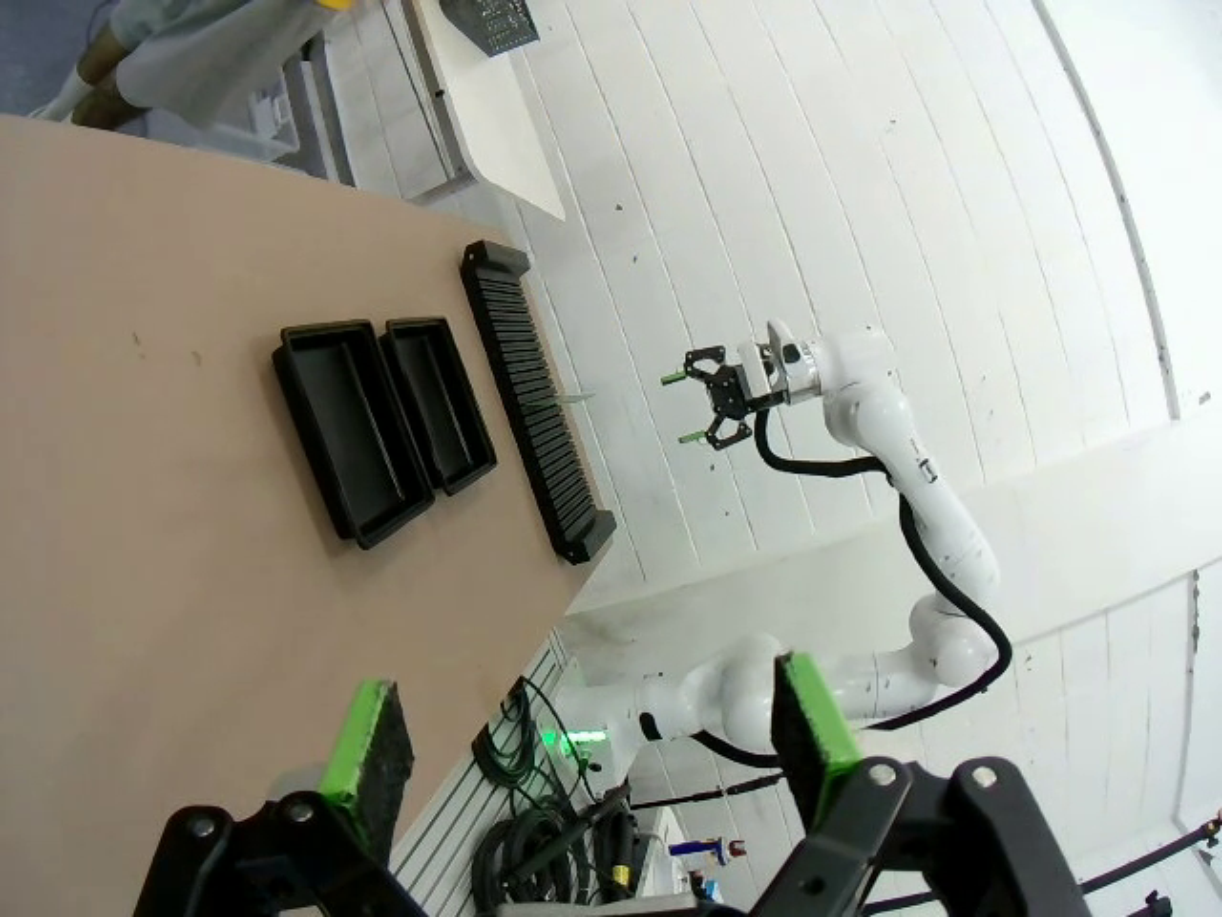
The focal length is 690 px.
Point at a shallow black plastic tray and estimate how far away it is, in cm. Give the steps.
Location: (354, 434)
Edge pixels: (315, 325), (391, 532)
Span in pixels = √((391 − 315)² + (532 − 325)²) = 221 px
Real span ≈ 19.1 cm
Depth = focal length × real span / span in pixels = 690 × 19.1 / 221 = 59.6 cm
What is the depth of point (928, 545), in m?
0.897
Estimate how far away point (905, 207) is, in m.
1.891
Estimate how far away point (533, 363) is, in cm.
104.1
